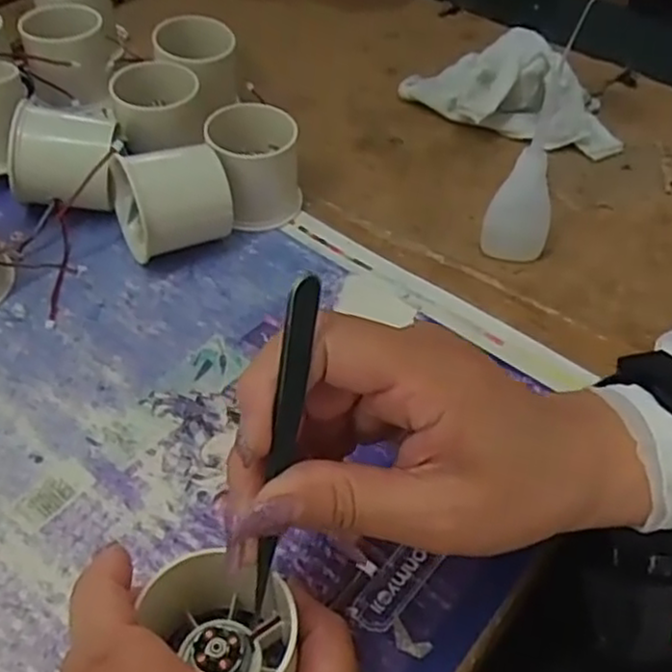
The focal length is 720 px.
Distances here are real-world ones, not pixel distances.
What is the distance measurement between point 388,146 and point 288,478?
0.321 metres

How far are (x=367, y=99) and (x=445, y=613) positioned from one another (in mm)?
366

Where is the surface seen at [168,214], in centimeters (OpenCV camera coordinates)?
(-8.4, -6.1, 36.0)

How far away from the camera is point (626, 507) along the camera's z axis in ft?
0.793

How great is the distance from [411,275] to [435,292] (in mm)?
17

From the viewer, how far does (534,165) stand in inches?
14.24

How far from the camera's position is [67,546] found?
283 mm

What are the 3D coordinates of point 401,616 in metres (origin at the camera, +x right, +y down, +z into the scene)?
(0.025, 0.105, 0.268)

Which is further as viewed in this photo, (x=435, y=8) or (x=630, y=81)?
(x=435, y=8)

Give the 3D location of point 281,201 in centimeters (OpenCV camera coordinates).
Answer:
(-3.1, -7.7, 41.0)

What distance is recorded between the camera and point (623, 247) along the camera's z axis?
414 millimetres

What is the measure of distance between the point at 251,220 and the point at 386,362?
231mm

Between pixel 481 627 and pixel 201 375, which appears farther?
pixel 201 375

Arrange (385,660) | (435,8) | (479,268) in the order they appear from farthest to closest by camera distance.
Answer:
(435,8) → (479,268) → (385,660)

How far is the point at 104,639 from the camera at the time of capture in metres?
0.186

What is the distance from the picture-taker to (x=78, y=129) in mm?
386

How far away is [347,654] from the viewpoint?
0.234 meters

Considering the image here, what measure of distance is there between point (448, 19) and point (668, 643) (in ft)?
1.701

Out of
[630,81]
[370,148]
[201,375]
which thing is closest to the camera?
[201,375]

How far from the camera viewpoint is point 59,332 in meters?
0.354

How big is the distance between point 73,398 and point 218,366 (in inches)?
2.64

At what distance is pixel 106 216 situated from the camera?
15.92 inches
